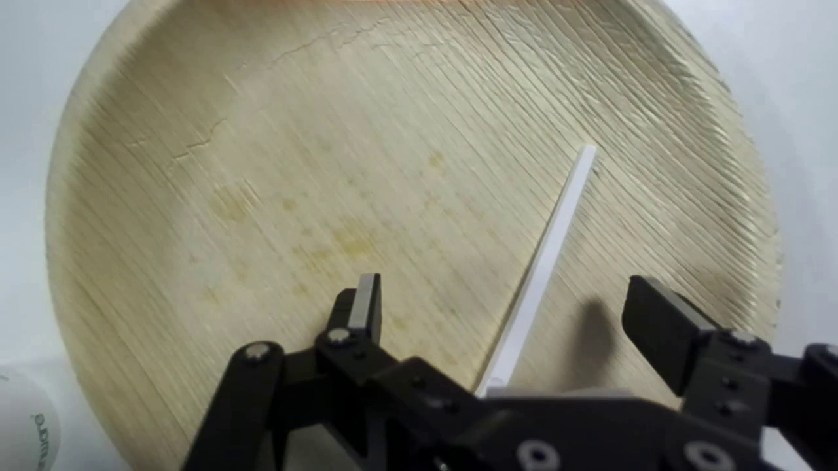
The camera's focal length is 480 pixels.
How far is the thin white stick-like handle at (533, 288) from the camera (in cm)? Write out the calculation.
Actual size ≈ 9.9 cm
Edge pixels: (491, 387), (595, 147)
Size in the image = √((595 − 491)² + (387 − 147)²) = 262 px
Distance from the camera = focal length × actual size / size in the image = 480 × 9.9 / 262 = 18.1 cm
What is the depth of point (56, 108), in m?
0.191
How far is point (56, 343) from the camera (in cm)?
19.6
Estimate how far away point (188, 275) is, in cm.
18.4
